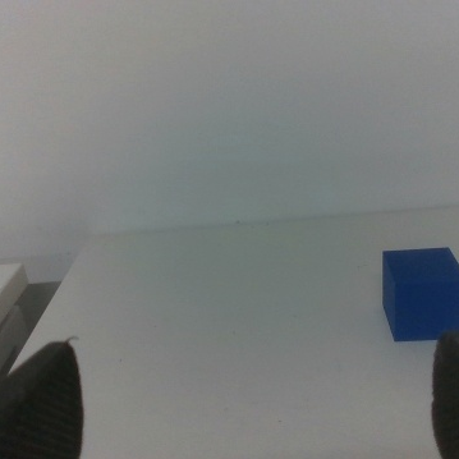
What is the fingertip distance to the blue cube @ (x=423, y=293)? 307 millimetres
